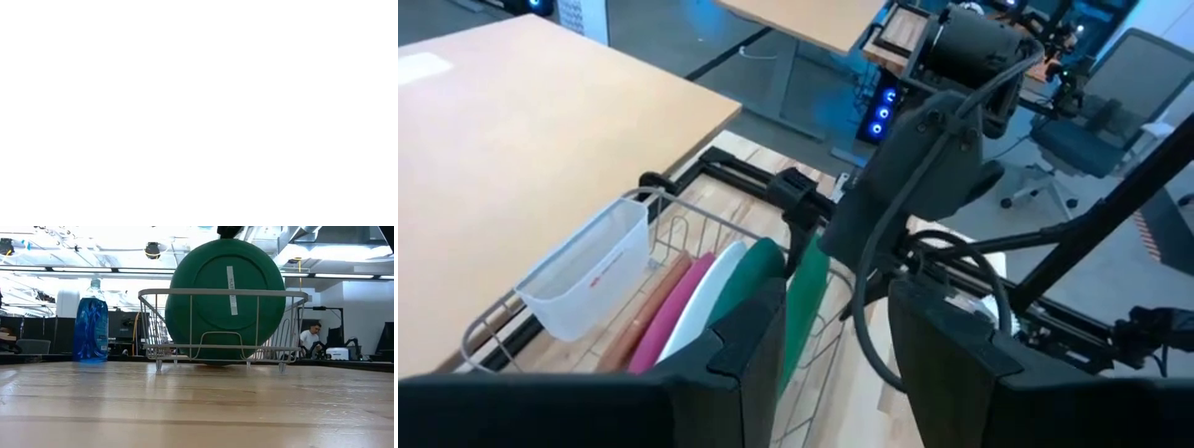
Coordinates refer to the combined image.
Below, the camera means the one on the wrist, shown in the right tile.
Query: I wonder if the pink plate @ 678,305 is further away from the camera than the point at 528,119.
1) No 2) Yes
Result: 1
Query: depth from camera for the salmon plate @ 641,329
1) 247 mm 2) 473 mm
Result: 2
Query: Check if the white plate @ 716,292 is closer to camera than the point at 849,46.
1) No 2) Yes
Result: 2
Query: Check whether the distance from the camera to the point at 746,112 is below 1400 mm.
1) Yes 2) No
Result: 2
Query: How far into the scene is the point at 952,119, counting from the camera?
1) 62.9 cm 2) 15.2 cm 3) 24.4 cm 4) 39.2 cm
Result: 3
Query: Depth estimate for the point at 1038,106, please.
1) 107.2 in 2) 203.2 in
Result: 1
